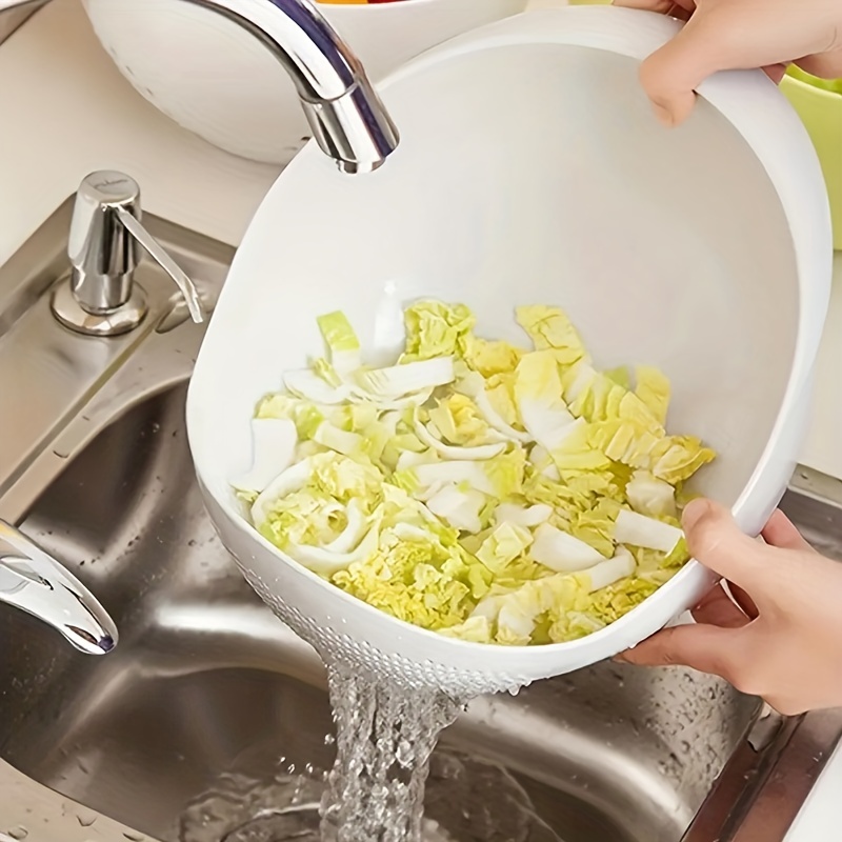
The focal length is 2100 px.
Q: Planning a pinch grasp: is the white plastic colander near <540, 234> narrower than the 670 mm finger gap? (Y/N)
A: Y
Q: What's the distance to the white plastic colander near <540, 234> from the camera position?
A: approximately 85.0 cm
